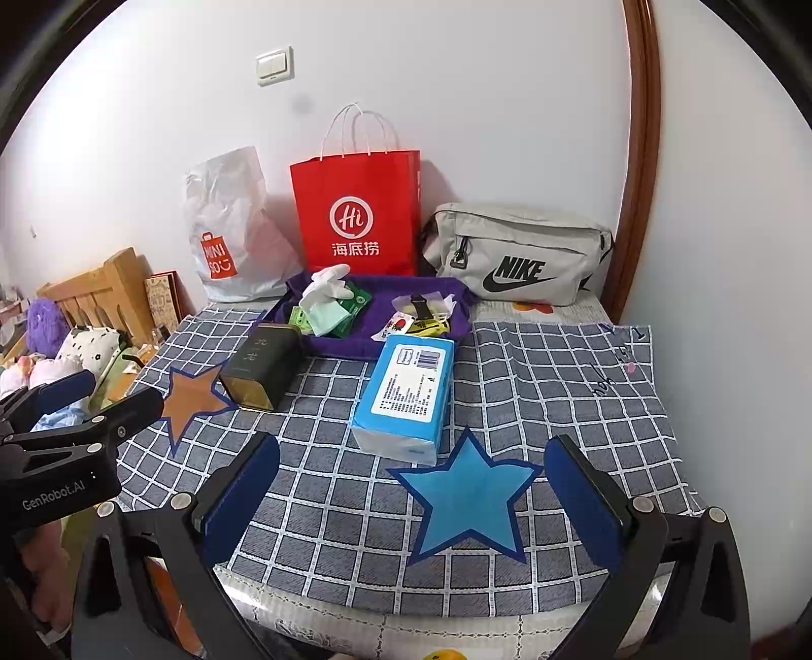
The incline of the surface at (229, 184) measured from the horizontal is 85 deg.
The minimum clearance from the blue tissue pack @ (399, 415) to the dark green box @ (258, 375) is 0.127 m.
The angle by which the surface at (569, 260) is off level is 63 deg.
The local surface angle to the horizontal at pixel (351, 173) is 87 deg.
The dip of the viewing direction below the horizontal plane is 36 deg.
